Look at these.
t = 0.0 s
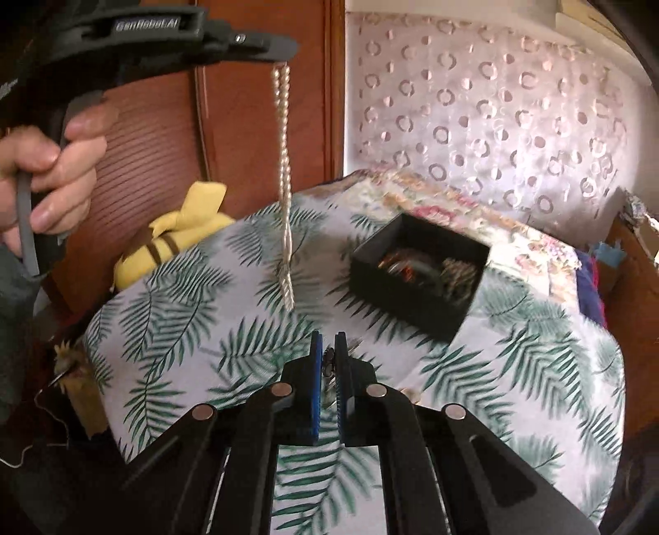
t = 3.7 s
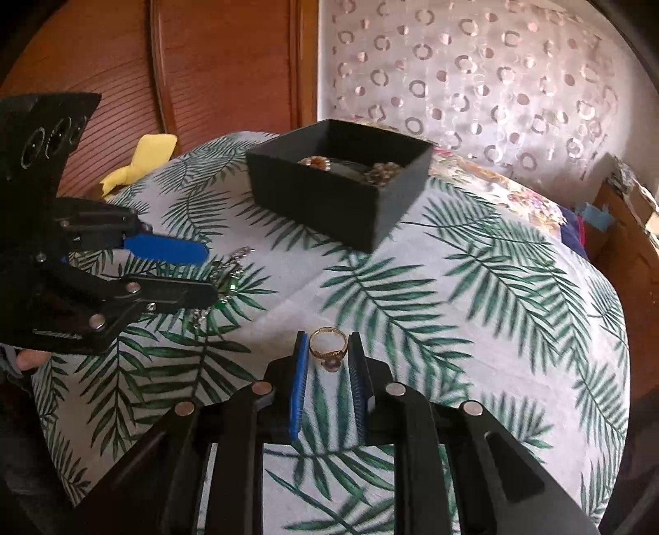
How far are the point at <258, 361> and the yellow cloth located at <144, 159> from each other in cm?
63.2 cm

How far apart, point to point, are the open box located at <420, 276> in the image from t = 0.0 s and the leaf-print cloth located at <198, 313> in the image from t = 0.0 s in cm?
26.3 cm

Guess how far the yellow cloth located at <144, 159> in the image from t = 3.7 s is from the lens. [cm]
45.8 cm

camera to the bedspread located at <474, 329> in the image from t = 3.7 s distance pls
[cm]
14.2 cm

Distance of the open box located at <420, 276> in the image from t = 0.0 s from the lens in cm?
28.0 cm

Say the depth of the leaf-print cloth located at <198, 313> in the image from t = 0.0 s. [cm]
26.9 cm

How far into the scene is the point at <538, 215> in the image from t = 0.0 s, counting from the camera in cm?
142.0 cm

